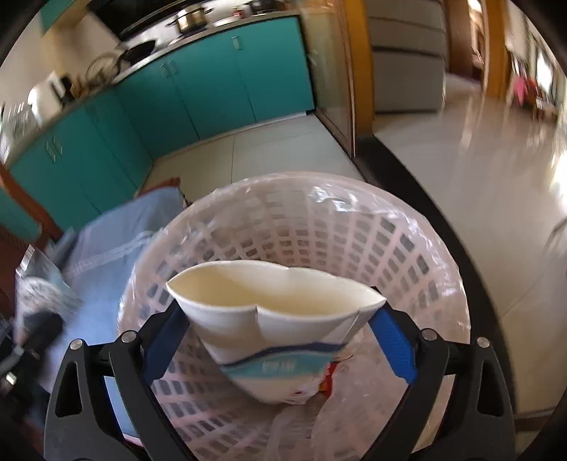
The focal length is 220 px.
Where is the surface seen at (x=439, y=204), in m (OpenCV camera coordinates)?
(0.660, -0.109, 0.724)

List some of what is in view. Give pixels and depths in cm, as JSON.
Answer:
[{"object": "lined basket", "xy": [408, 241], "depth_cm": 16.1}, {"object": "crushed paper cup", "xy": [280, 319], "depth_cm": 7.7}]

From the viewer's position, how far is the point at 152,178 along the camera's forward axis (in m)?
1.31

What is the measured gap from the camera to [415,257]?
0.16 meters

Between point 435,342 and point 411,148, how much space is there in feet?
4.06

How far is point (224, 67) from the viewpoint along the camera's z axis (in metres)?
1.04

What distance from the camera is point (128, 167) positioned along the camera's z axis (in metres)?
1.11

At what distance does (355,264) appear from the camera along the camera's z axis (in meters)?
0.25

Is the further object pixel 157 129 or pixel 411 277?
pixel 157 129

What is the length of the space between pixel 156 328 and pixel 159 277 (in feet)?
0.42

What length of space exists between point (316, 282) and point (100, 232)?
0.43 metres

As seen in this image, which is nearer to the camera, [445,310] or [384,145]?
[445,310]

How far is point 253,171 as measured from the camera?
108.9cm

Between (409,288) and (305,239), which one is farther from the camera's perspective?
(305,239)

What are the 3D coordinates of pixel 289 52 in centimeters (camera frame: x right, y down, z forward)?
(5.6, -110.4, 101.9)

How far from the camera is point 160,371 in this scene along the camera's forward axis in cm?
6.5

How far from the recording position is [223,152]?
4.208 feet

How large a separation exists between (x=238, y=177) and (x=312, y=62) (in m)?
0.87
